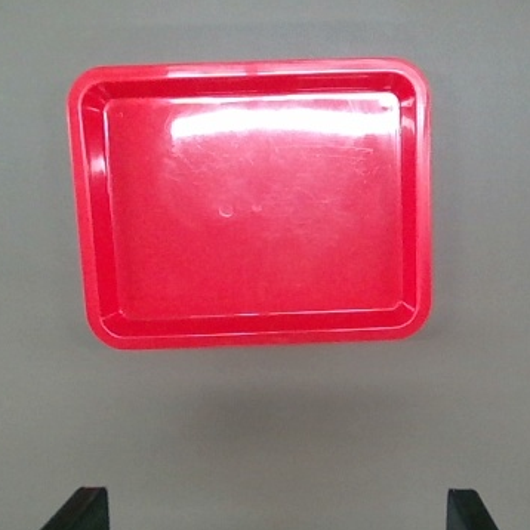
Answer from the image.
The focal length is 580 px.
* **the red tray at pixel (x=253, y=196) vert. offset from the gripper axis, wrist cam (millimetres; use signs: + is up):** +113
* **camera range to the red tray (millimetres):** 559
* **sideways alignment to the red tray (millimetres; count right as positive):** -50
